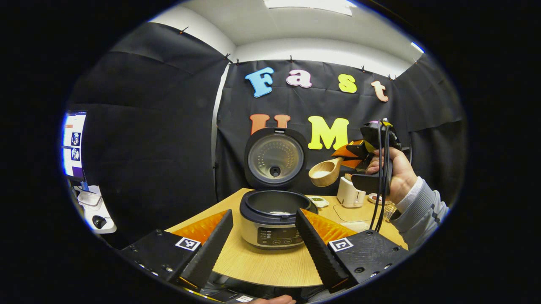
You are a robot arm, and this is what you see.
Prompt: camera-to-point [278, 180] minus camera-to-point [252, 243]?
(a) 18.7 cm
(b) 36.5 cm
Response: a

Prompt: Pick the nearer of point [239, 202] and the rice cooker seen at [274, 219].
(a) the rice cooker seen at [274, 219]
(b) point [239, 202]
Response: a

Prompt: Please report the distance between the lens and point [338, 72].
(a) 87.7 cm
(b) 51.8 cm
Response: a

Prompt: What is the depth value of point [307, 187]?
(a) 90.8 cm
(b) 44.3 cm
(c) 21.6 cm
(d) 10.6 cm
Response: a

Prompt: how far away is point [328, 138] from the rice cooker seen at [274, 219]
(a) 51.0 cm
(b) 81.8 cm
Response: b

